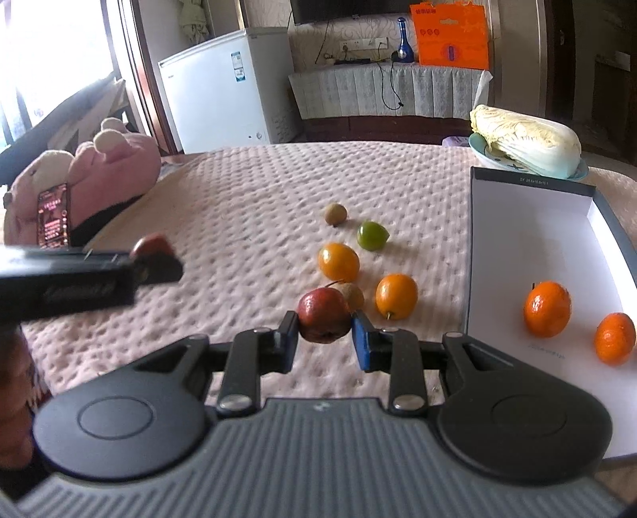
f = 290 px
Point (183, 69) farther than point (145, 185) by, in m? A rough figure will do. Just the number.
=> 1.1
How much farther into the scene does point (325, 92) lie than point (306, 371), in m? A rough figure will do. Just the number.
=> 1.5
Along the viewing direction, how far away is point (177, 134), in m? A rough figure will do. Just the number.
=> 2.1
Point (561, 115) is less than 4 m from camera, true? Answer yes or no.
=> Yes.
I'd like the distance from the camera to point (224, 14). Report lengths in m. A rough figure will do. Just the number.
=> 1.8
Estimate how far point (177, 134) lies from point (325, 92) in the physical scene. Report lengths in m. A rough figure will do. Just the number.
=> 1.3
